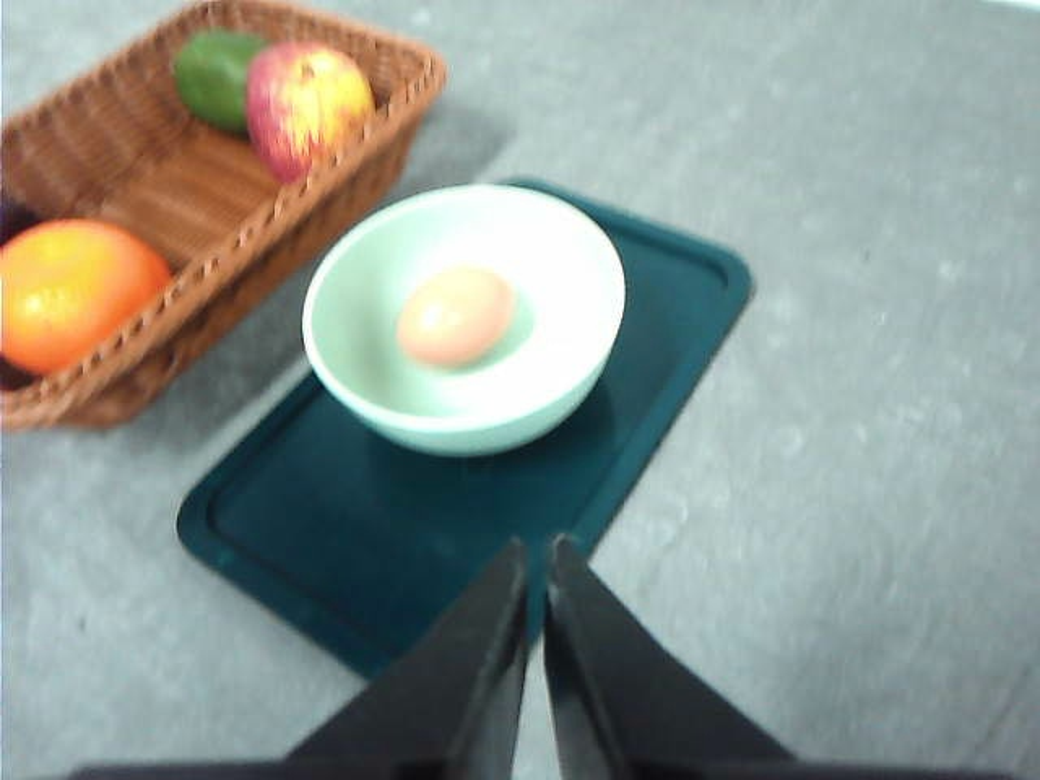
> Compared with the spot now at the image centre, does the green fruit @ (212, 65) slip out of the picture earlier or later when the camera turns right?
earlier
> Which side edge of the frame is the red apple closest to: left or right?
left
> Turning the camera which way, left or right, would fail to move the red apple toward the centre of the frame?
right
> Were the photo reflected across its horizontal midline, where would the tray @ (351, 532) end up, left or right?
left
